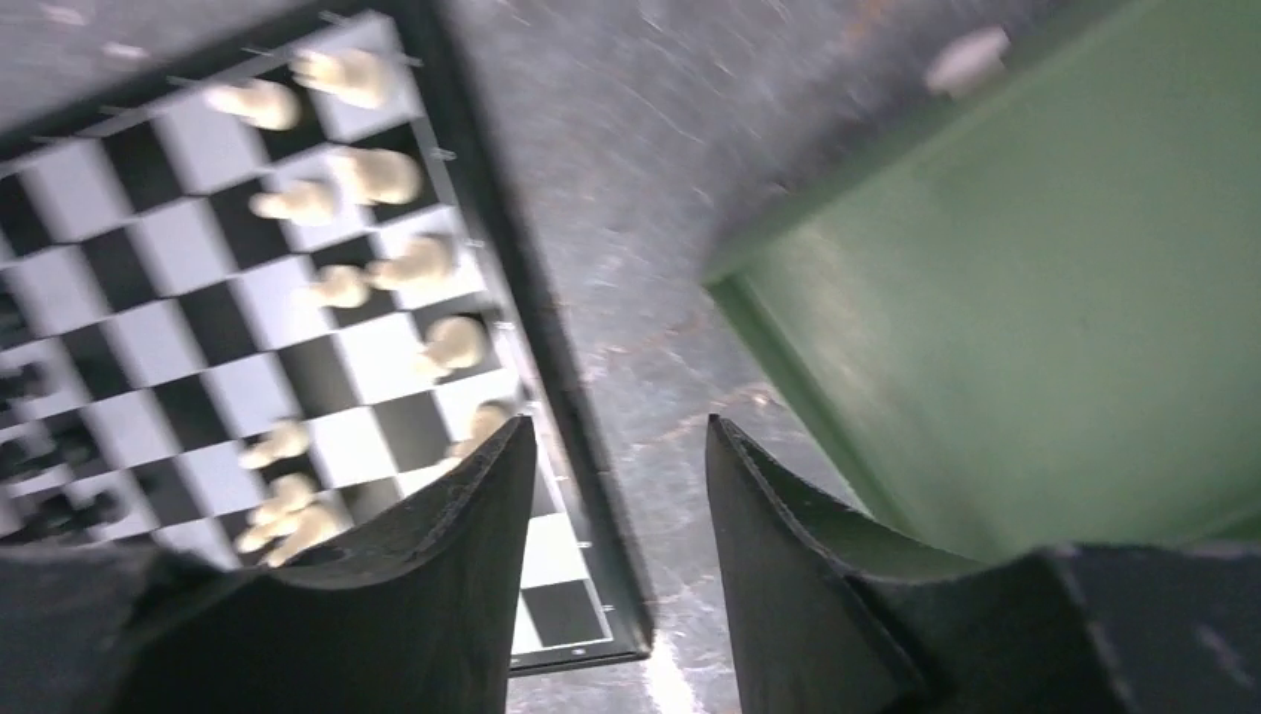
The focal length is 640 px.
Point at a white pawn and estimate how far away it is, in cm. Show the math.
Pixel: (260, 100)
Edge pixels: (207, 92), (299, 112)
Apparent size = √((299 − 207)² + (112 − 92)²) = 94 px
True size ≈ 3.5 cm
Depth = focal length × true size ÷ apparent size = 640 × 3.5 ÷ 94 = 23.8 cm
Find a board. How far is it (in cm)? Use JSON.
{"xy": [177, 345], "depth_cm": 26.0}
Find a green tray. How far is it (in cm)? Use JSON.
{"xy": [991, 301], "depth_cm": 22.5}
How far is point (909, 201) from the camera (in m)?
0.219
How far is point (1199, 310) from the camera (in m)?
0.216
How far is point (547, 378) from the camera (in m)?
0.242
